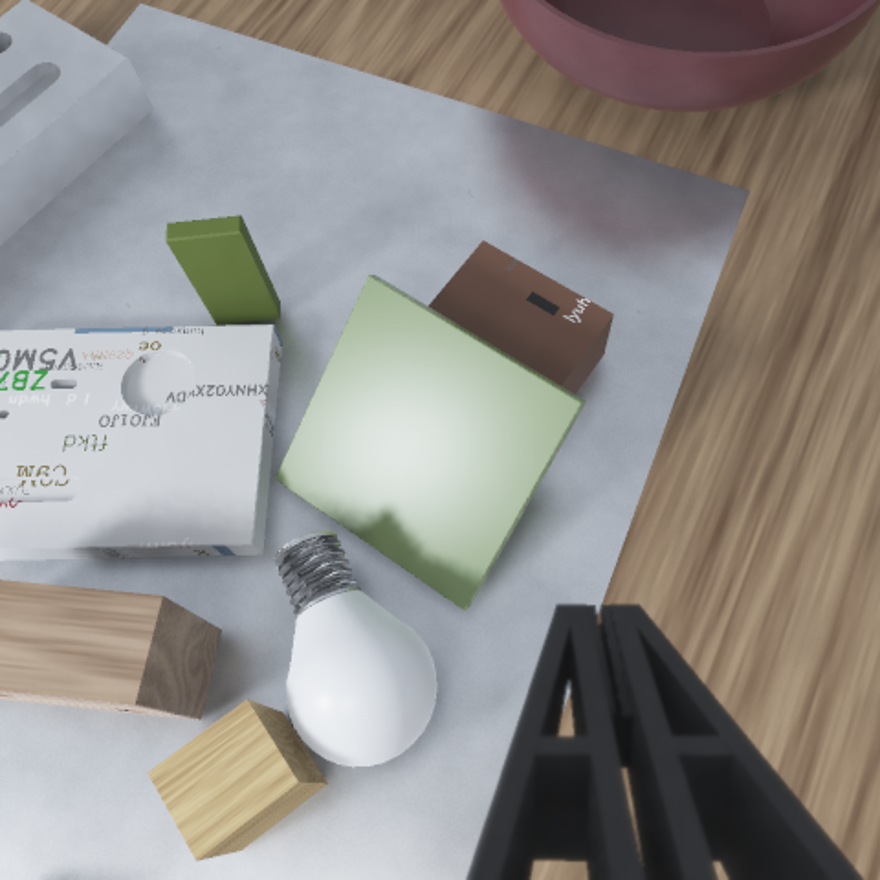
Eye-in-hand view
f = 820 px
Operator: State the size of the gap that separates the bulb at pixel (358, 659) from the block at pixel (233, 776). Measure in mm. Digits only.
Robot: 5
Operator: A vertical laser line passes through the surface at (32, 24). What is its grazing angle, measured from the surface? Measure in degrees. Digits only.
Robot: 90
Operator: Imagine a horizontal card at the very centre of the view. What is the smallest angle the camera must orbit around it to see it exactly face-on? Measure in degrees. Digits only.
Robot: 23
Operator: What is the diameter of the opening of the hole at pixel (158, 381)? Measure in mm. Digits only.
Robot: 32
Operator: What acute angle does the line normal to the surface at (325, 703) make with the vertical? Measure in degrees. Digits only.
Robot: 26
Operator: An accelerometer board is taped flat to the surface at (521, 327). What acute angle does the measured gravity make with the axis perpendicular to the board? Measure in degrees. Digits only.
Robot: 0
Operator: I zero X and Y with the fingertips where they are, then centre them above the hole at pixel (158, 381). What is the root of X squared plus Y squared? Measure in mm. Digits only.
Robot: 214
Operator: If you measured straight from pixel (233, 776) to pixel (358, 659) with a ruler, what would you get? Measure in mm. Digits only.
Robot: 52
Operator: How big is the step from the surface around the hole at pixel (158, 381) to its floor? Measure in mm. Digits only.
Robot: 5
